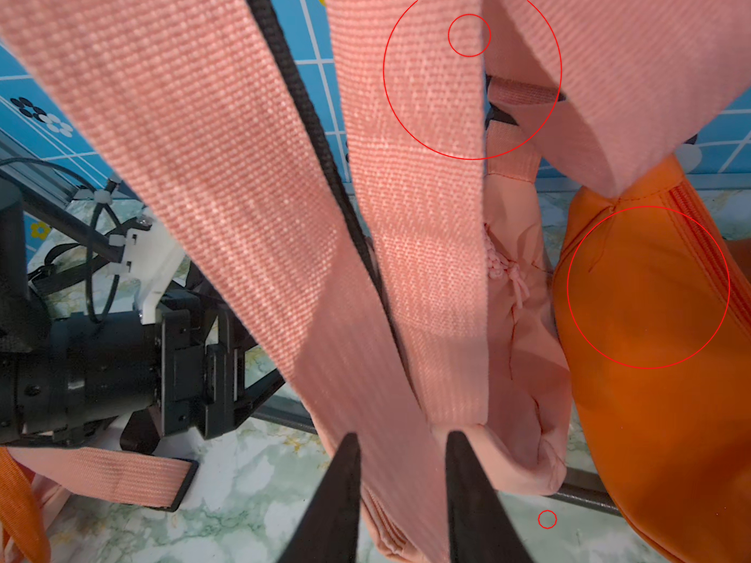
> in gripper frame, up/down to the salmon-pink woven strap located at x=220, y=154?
On the wrist cam picture, the salmon-pink woven strap located at x=220, y=154 is away from where the fingers aim, vertically, by 7.1 cm up.
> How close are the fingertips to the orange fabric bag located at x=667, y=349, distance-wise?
The orange fabric bag located at x=667, y=349 sits 24.0 cm from the gripper's fingertips.
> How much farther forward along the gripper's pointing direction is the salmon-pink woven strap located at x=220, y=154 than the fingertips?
To be level with the salmon-pink woven strap located at x=220, y=154, the gripper must still advance 1.1 cm.
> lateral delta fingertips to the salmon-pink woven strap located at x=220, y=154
Measured left/right from the fingertips, the salmon-pink woven strap located at x=220, y=154 sits 3.6 cm to the left.
